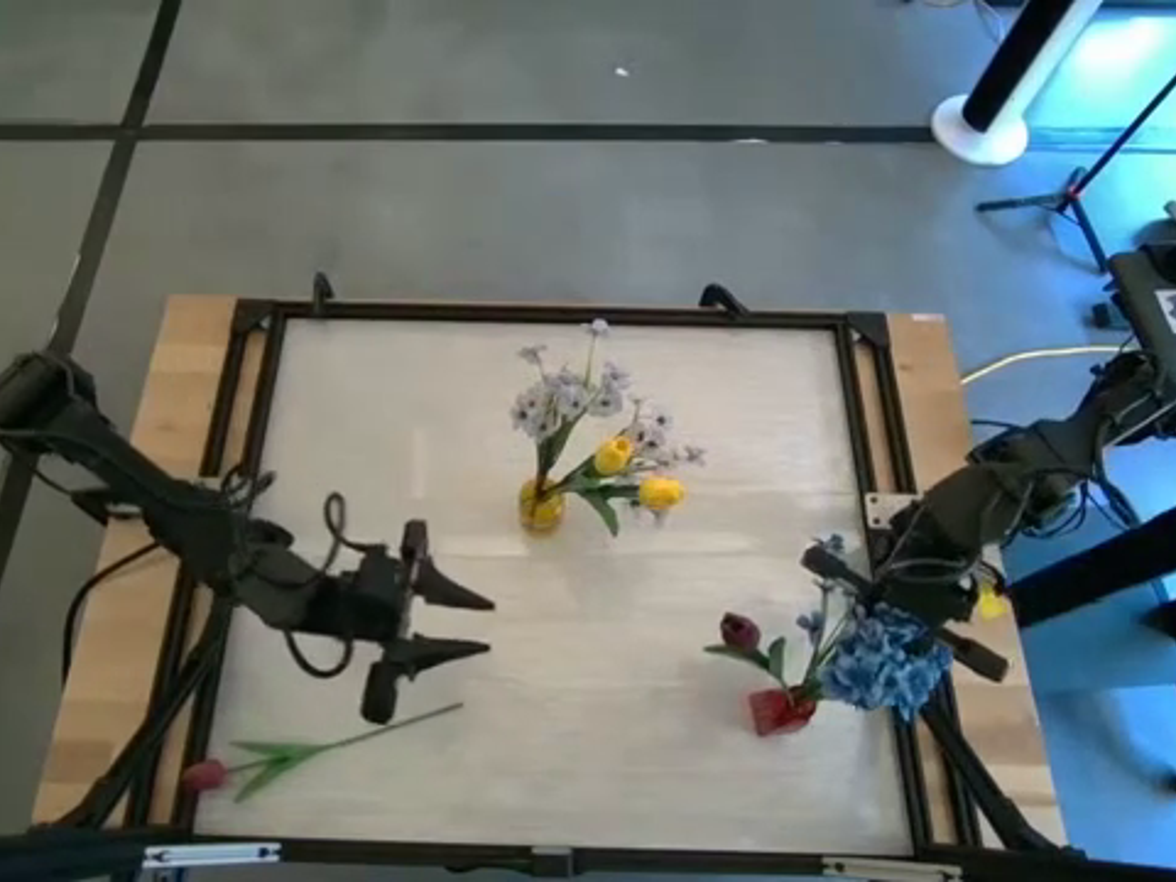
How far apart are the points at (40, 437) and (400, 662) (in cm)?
36.8
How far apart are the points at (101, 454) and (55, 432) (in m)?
0.040
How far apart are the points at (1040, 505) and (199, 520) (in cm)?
73.7
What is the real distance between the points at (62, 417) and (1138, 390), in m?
0.962
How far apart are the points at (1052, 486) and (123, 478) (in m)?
0.794
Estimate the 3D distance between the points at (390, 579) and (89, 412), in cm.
30.4
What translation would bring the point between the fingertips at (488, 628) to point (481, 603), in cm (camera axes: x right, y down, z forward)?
-0.7, -2.2, 0.5
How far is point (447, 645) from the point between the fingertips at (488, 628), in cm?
4.5
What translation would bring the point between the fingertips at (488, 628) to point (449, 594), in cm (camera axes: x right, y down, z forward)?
-3.7, -3.1, 0.5
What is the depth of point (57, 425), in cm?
67.5
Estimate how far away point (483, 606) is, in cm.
74.0
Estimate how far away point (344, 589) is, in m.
0.712
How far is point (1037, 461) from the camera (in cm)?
65.0
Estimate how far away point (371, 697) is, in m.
0.657
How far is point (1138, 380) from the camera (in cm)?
71.4
